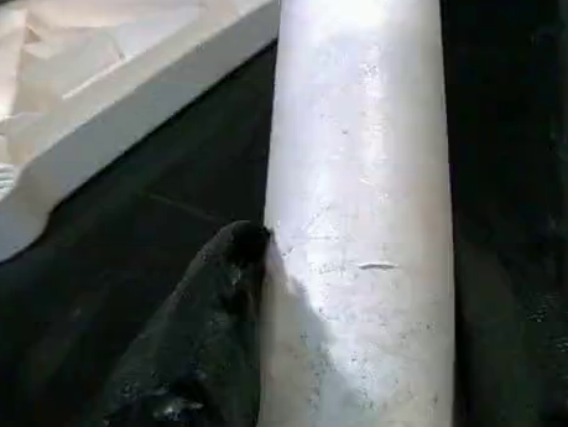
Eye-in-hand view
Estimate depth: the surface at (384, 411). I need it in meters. 0.077
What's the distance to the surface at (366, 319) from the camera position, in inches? 3.2
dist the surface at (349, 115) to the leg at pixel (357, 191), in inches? 0.6
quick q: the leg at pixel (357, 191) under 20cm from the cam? Yes
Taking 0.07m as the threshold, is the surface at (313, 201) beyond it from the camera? Yes
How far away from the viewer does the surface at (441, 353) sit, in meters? 0.083
